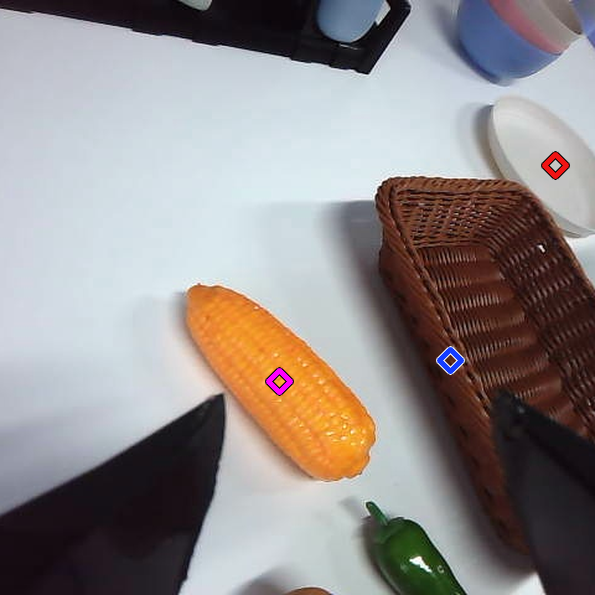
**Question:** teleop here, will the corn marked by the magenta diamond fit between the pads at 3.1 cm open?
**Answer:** No

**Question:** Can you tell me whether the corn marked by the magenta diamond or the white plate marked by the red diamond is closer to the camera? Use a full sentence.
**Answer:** Measured from the camera, the closer of the corn marked by the magenta diamond and the white plate marked by the red diamond is the corn.

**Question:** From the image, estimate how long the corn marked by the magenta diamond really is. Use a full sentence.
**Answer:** The object referred to as the corn marked by the magenta diamond is roughly 14.0 cm long.

